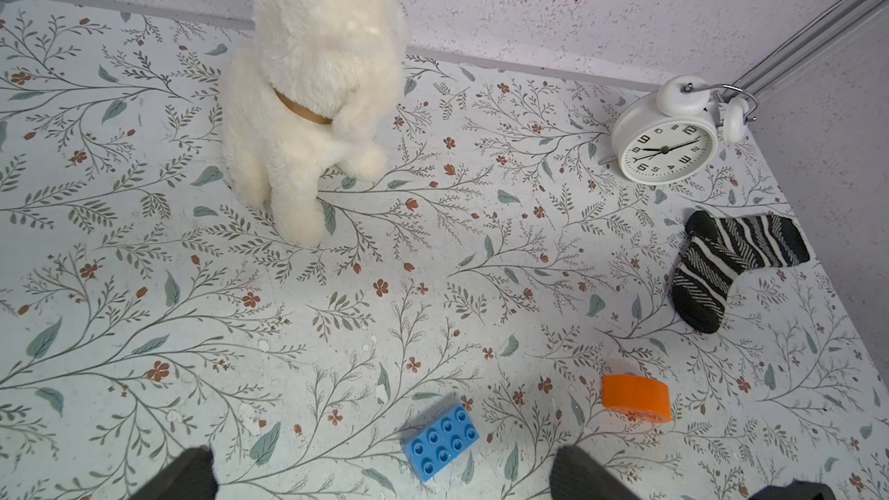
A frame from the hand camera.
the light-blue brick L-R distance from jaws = Right 4.4 centimeters.
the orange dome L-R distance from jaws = Right 25.0 centimeters.
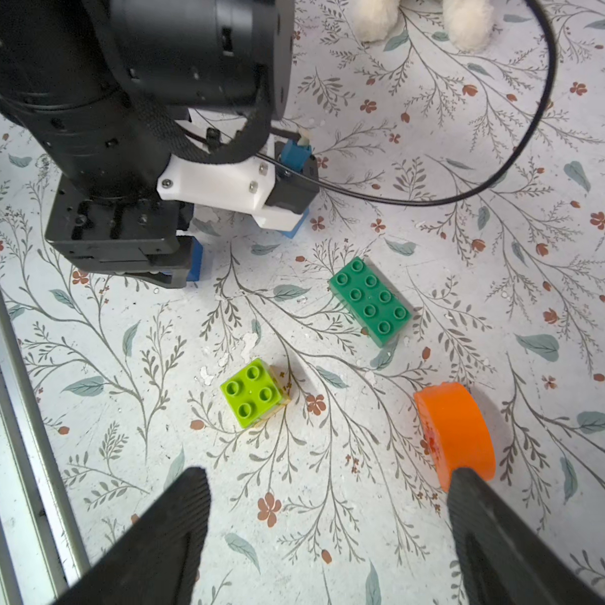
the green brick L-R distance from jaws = Right 3.1 centimeters.
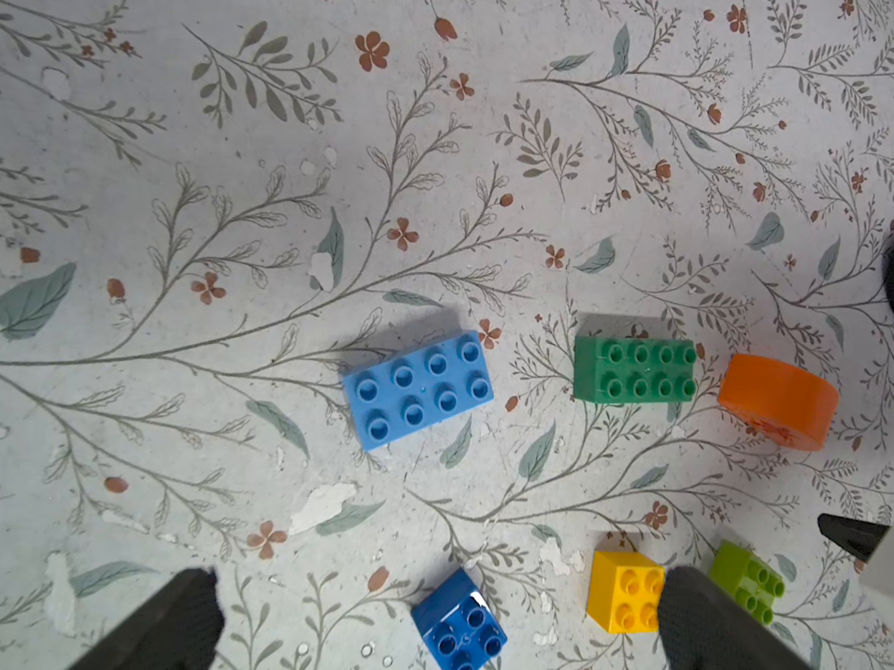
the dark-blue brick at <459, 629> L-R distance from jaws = Right 0.3 centimeters.
